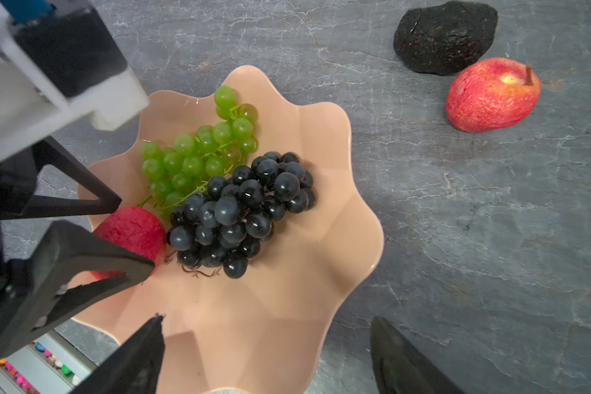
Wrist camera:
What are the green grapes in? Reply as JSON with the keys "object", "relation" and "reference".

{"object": "green grapes", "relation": "in", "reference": "pale pink wavy-edged bowl"}

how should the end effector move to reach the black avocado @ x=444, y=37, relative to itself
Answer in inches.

Right: 6.5 inches, up: 4.4 inches, forward: 7.4 inches

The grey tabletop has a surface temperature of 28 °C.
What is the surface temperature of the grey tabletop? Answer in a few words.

28 °C

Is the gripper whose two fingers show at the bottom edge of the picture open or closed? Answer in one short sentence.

The gripper is open.

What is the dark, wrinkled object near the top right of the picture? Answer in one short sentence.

It is a black avocado.

